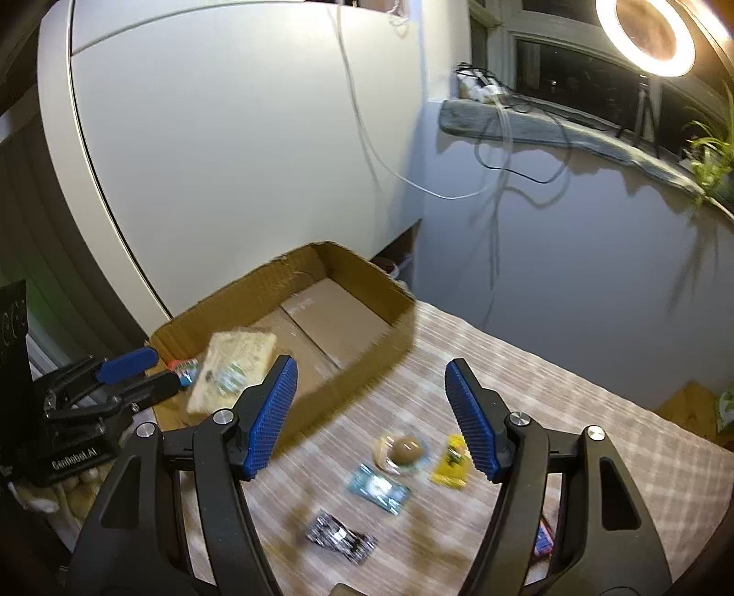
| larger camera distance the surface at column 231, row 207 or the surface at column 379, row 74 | the surface at column 379, row 74 |
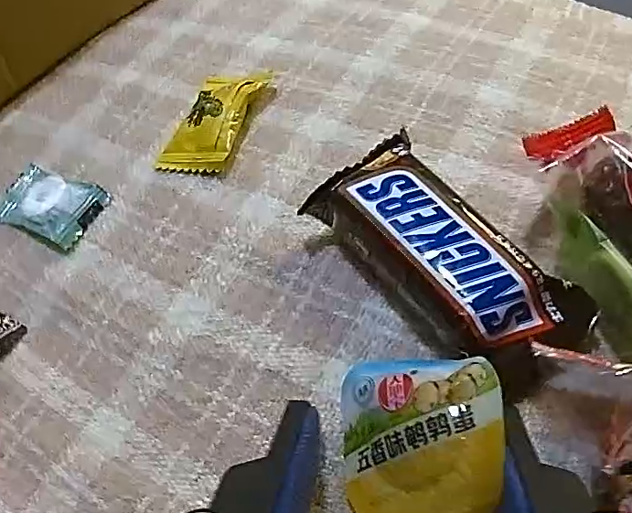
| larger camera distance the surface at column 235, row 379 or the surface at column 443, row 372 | the surface at column 235, row 379 |
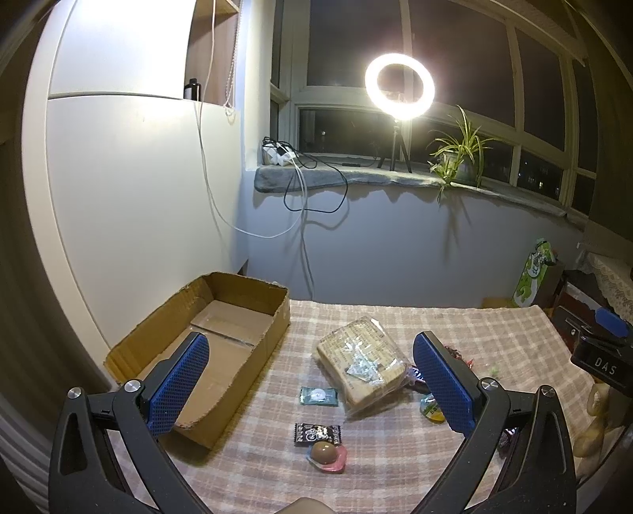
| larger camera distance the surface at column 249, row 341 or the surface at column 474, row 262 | the surface at column 474, row 262 |
